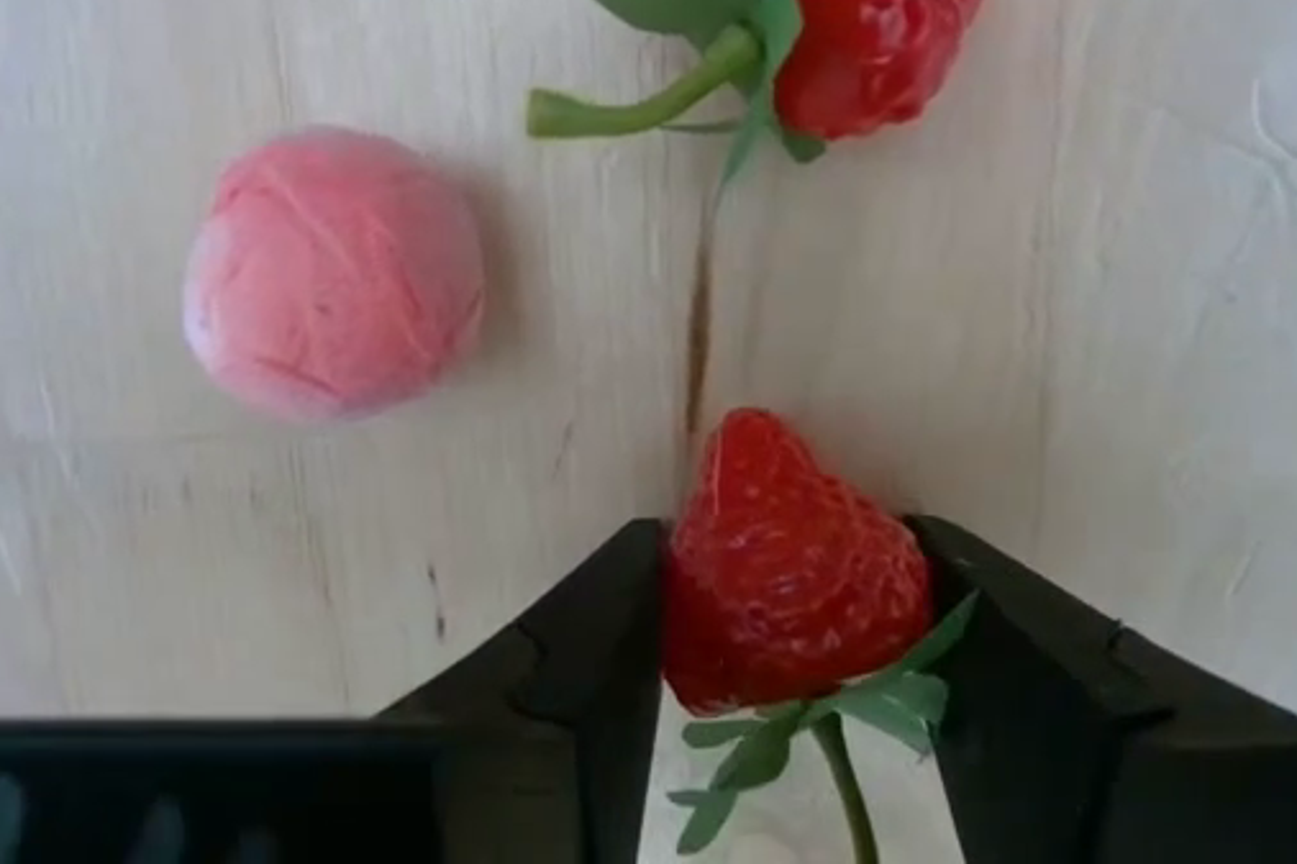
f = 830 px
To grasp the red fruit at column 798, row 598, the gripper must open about 1.0 inches.
